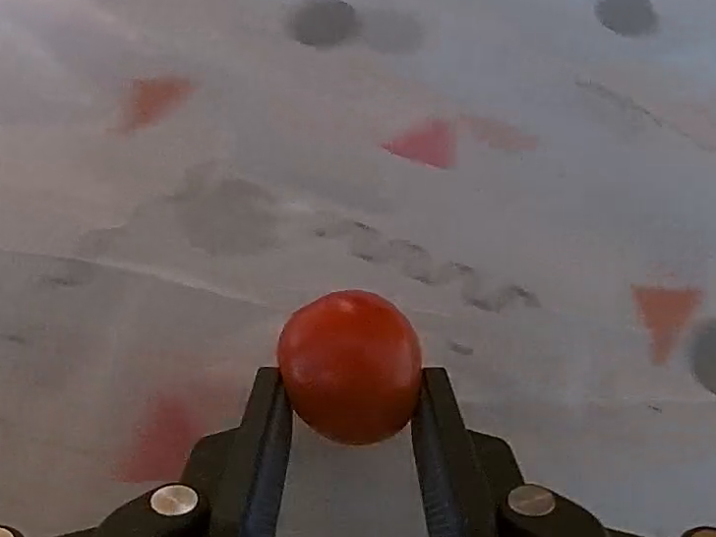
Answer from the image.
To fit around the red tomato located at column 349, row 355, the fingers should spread 0.027 m.
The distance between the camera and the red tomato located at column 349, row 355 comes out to 0.110 m.
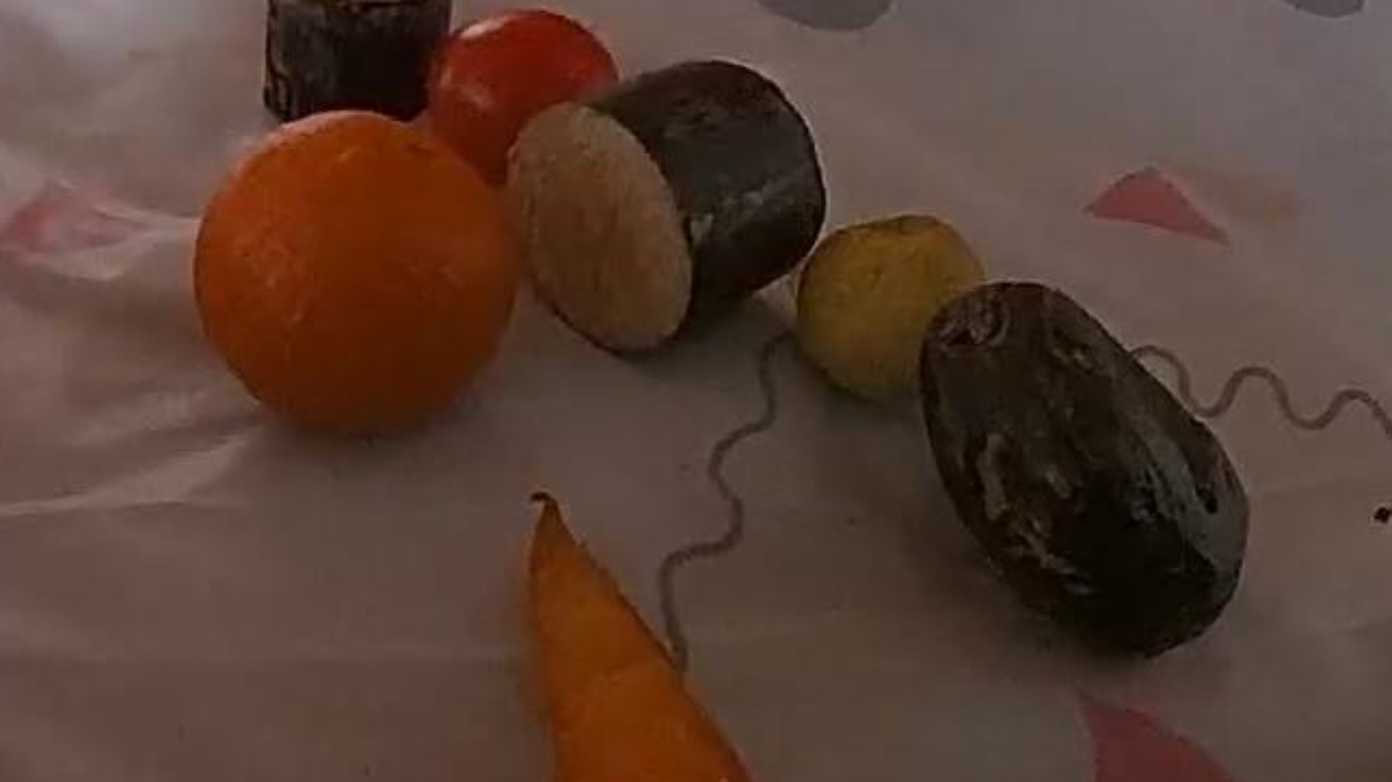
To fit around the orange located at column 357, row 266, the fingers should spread 0.038 m.
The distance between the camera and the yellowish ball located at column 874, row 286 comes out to 0.168 m.
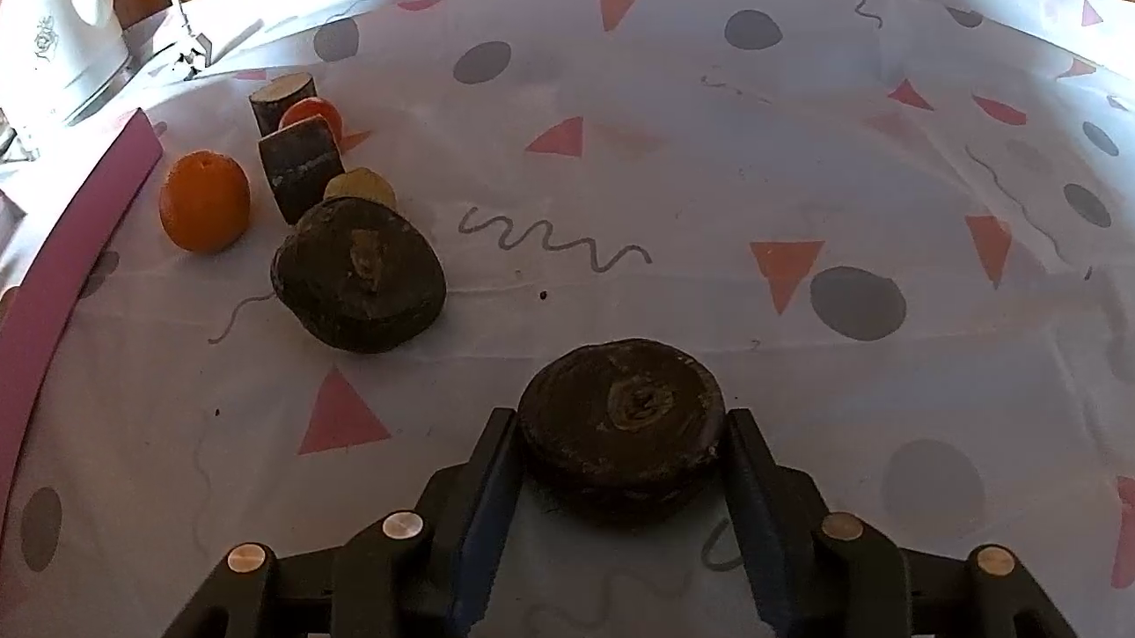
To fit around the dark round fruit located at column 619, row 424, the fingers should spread 0.041 m.
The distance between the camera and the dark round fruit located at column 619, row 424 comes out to 0.106 m.
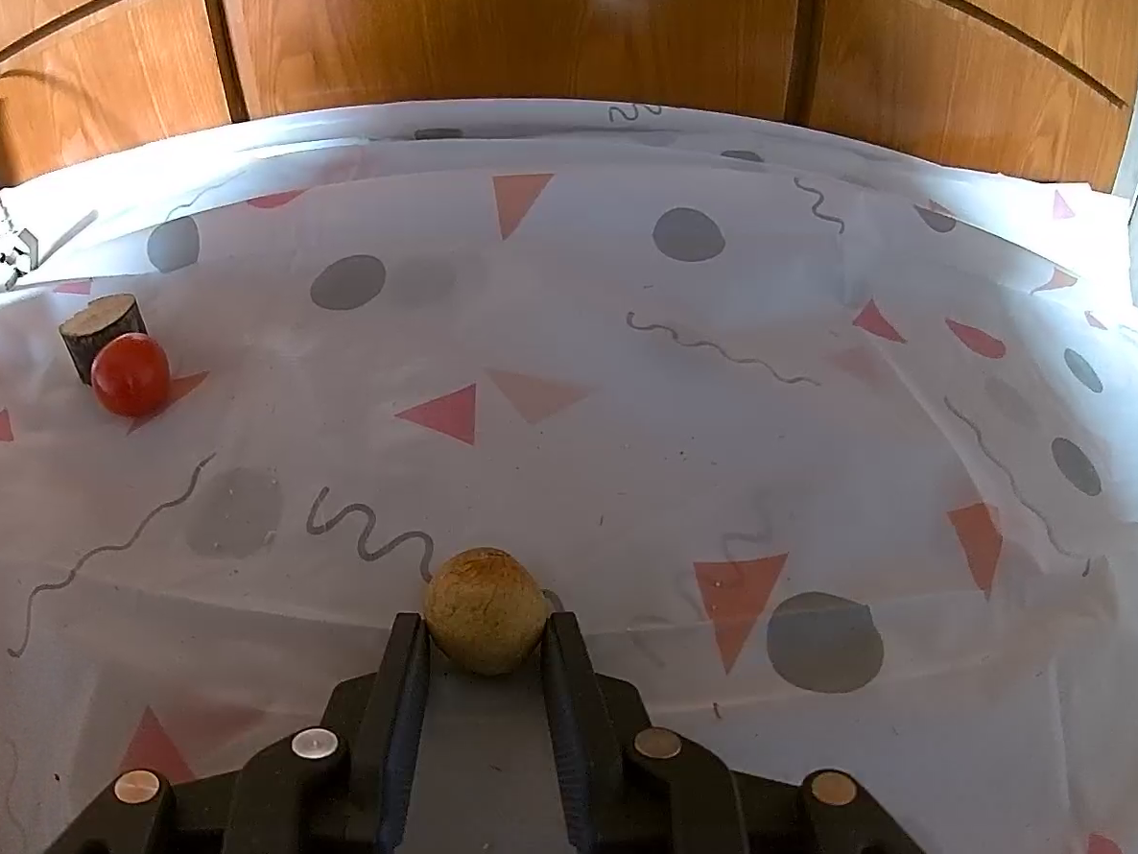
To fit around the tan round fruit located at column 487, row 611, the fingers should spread 0.025 m.
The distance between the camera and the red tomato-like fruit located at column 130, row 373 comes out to 0.170 m.
